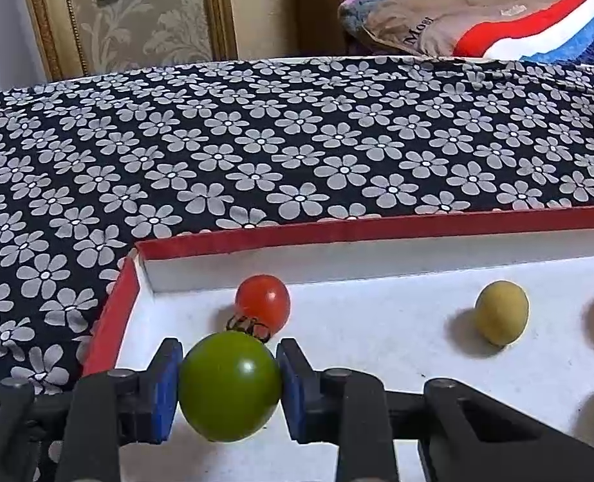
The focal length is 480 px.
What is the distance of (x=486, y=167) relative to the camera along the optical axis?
0.34 m

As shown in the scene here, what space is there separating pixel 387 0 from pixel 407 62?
63.7 cm

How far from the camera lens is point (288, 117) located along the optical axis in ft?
1.32

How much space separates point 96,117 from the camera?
42.2 cm

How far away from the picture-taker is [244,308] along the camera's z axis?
8.34 inches

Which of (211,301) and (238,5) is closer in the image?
(211,301)

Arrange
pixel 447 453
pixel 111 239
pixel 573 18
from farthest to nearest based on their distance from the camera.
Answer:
1. pixel 573 18
2. pixel 111 239
3. pixel 447 453

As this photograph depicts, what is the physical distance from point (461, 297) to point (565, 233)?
0.244 feet

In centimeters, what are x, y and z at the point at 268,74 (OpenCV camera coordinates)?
(-2.7, -17.4, 48.4)

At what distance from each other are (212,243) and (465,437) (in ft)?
0.55

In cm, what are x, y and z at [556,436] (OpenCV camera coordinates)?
(4.7, 3.4, 7.1)

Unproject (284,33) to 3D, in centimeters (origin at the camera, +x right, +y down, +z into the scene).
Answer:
(-1.9, -51.4, 112.0)

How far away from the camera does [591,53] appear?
1164mm

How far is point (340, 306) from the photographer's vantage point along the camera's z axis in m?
0.23

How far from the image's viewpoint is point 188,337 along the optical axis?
0.726 ft

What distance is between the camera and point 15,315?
0.24 meters

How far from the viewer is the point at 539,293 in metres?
0.23

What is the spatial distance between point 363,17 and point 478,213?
0.89 metres

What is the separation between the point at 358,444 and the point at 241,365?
5.9 cm

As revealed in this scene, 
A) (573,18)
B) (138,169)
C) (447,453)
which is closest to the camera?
(447,453)

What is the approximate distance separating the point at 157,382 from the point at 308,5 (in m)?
1.14

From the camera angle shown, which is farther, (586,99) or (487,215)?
(586,99)

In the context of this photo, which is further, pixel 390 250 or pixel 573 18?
pixel 573 18
